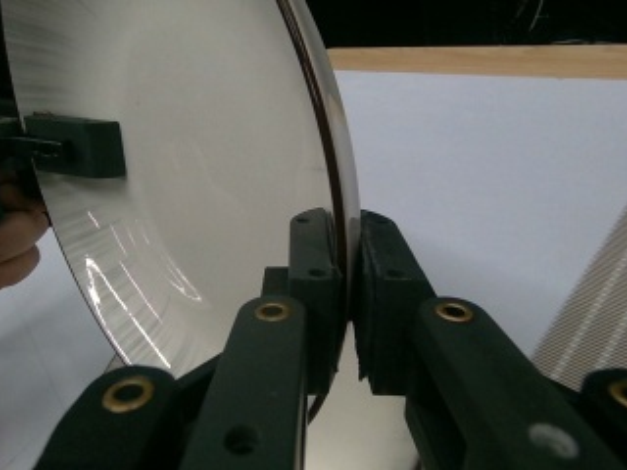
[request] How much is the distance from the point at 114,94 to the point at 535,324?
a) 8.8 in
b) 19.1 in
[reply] a
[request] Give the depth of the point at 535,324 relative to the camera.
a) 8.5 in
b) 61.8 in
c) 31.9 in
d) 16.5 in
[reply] a
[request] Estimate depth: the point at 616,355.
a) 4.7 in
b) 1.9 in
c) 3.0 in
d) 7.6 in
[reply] d
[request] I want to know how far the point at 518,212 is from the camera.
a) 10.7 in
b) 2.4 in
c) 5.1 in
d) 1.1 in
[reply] a
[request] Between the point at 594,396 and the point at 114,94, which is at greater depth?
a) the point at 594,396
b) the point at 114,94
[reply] b
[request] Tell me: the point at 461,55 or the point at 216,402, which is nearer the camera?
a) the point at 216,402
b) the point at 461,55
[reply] a
